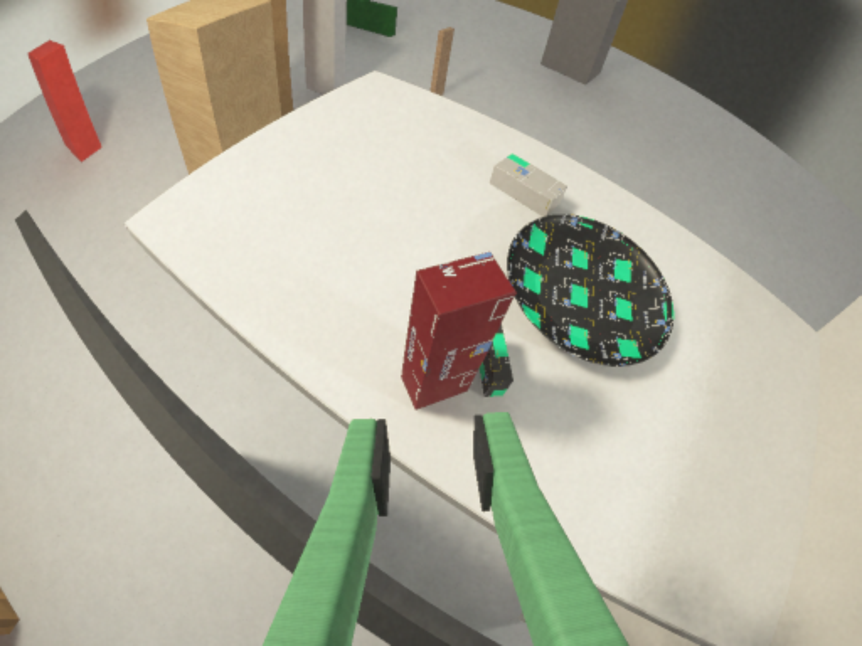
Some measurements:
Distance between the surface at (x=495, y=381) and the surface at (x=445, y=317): 14.1 cm
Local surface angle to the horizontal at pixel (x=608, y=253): 23 deg
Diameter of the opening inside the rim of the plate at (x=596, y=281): 21.9 cm
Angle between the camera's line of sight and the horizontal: 58 deg
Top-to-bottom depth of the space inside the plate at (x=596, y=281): 2.6 cm
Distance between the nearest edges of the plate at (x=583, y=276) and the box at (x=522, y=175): 2.0 cm
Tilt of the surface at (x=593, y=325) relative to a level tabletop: 0 deg
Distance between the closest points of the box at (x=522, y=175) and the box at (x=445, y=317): 26.3 cm
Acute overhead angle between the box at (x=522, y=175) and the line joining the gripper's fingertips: 42 deg
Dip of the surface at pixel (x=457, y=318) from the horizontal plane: 89 deg
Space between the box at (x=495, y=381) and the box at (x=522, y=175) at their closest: 21.8 cm
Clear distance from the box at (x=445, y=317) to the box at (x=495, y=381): 1.6 cm
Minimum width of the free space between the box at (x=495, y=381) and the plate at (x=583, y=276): 3.5 cm
